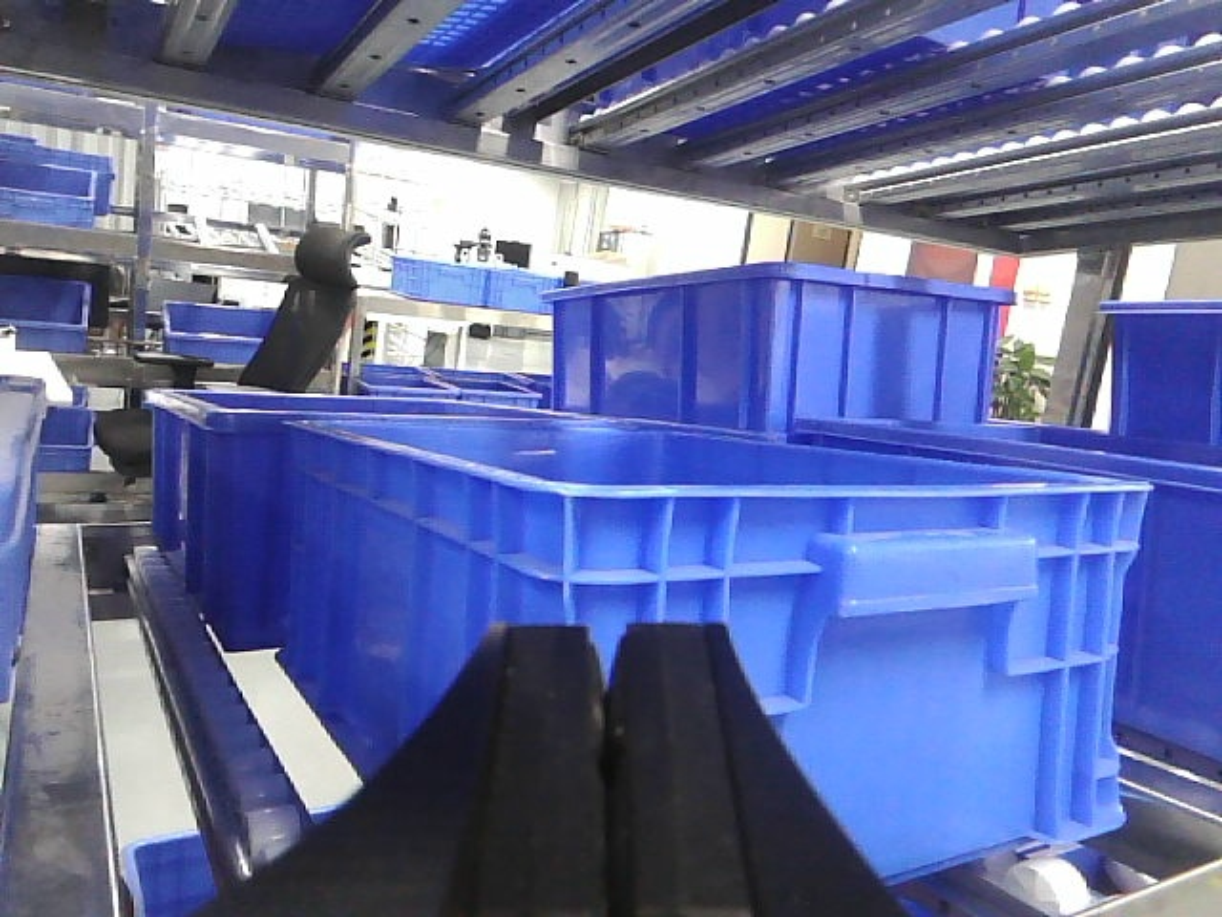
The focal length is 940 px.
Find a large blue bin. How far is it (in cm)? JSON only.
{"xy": [757, 344], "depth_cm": 88.7}
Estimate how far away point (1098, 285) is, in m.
1.449
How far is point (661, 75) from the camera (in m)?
0.919
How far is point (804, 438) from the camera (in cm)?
87.6
